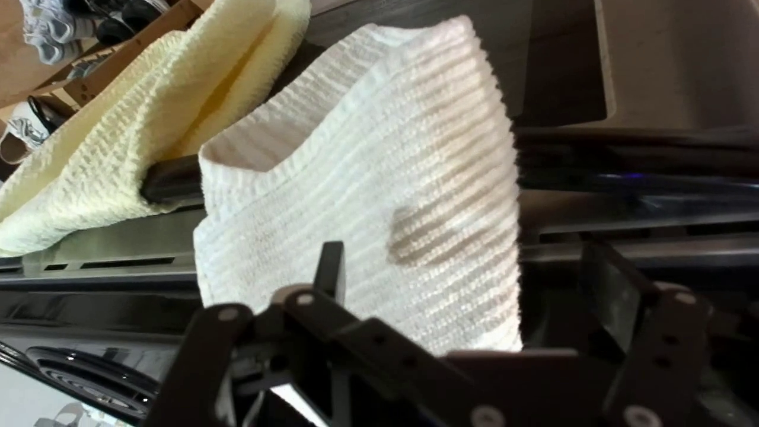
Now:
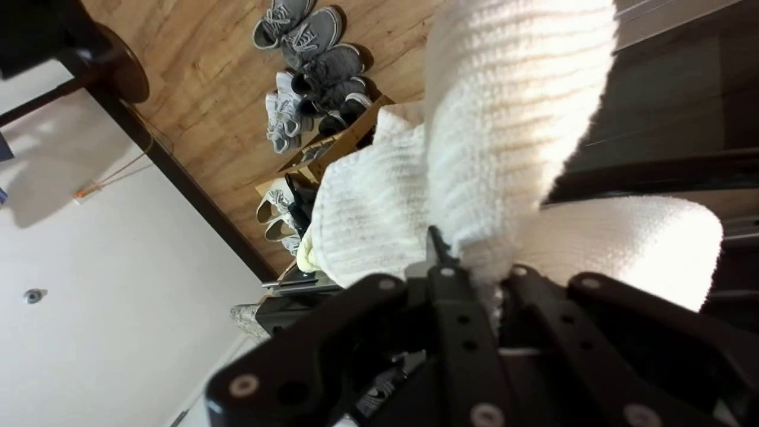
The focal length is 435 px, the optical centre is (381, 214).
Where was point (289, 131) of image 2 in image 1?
[58, 35]
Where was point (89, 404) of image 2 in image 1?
out of view
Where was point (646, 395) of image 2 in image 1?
on the gripper
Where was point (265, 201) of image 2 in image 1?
[8, 134]
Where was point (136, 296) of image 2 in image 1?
out of view
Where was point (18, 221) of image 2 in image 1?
out of view
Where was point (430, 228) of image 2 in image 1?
moved
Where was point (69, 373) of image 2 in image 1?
out of view
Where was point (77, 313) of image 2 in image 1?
out of view
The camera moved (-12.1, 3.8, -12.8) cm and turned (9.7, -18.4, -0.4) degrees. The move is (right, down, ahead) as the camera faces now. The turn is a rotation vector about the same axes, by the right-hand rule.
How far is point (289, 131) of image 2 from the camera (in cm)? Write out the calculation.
In image 1: (58, 35)
Lens distortion: small
Corrected for the turn = (58, 35) rotated by (-9.7, 18.4, 0.4) degrees = (248, 135)
Parallax in x = 248 - 289 = -41 px
Pixels from centre = 248 - 381 = -133 px
Depth = (focal length * move right - pixels from centre * move ahead) / parallax = (435 * (-12.1) - (-133) * (-12.8)) / (-41) = (-5263.5 - 1702.4) / (-41) = -6965.9 / (-41) = 169.9 cm
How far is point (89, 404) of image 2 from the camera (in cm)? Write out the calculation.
In image 1: out of view, so can't triangulate
Depth: about 198.5 cm
